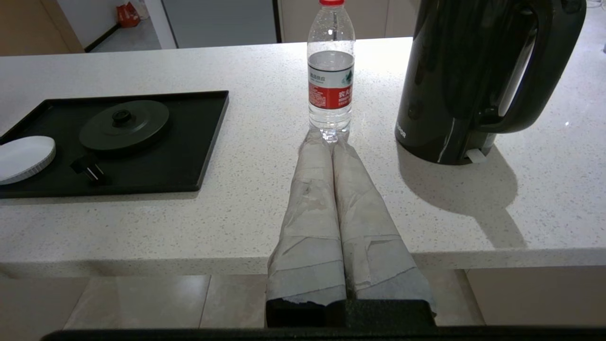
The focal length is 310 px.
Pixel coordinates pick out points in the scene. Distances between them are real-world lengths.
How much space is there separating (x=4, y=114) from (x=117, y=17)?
3.79m

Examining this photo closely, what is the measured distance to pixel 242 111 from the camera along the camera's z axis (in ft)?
1.73

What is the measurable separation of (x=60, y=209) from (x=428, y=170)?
482 mm

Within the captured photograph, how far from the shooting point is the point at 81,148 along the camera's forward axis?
466mm

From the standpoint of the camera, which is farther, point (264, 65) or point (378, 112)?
point (264, 65)

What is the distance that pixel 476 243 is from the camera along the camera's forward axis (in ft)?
1.08

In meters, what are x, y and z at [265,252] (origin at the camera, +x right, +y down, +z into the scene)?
(-0.043, 0.089, 0.334)

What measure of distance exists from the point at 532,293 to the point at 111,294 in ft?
4.83

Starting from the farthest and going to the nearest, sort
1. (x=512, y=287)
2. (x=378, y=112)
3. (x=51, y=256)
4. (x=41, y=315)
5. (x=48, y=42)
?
(x=48, y=42) > (x=41, y=315) > (x=512, y=287) > (x=378, y=112) > (x=51, y=256)

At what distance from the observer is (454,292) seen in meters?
1.06

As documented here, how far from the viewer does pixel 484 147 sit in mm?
387

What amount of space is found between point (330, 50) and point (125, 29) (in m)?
3.96

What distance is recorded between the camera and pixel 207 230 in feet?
1.17

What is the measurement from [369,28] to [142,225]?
1874 millimetres

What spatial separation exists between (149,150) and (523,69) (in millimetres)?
495

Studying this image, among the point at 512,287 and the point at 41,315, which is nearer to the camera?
the point at 512,287

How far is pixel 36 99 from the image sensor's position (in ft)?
1.90

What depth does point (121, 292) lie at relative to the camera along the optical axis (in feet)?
4.01

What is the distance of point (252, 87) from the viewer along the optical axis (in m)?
0.58

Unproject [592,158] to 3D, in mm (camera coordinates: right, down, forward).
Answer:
(396, -18, 409)

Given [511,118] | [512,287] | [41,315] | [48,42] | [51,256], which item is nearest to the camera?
[511,118]

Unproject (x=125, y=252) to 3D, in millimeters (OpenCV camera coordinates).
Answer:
(-203, 92, 343)

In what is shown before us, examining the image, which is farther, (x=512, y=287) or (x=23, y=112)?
(x=512, y=287)
